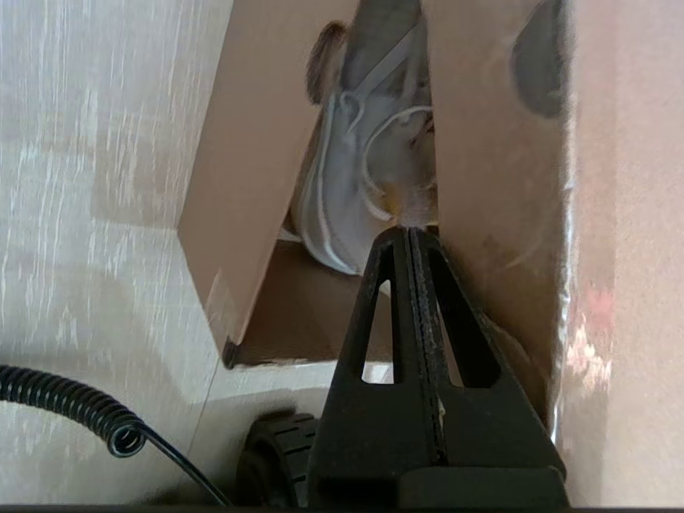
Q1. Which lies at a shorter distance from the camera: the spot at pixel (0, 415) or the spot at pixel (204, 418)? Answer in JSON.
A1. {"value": "spot at pixel (0, 415)"}

